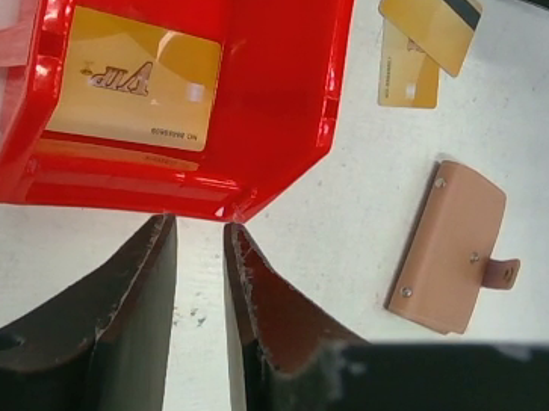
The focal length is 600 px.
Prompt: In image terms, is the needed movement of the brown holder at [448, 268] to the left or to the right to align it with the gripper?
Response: Left

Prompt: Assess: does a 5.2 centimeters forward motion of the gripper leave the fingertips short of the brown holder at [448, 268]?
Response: Yes

